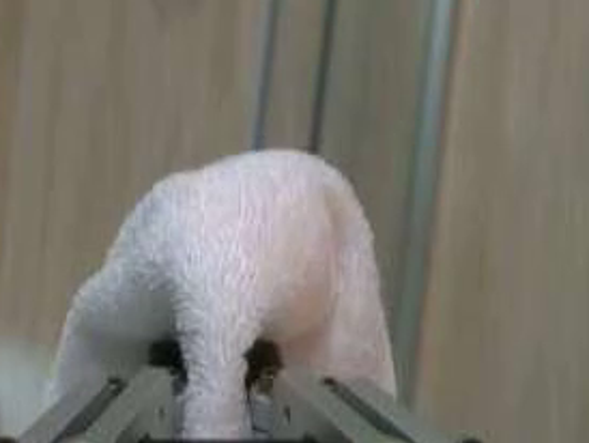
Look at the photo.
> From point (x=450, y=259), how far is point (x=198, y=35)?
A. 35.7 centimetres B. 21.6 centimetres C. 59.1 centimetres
A.
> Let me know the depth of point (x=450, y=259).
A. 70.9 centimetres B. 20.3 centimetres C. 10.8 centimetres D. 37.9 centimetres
A.
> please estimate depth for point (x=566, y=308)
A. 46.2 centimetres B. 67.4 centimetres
B.
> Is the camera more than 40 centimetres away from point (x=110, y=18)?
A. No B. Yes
B.
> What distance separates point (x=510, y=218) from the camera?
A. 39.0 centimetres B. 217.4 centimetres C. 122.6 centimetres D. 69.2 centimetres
D.
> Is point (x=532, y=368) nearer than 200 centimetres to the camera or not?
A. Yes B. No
A.
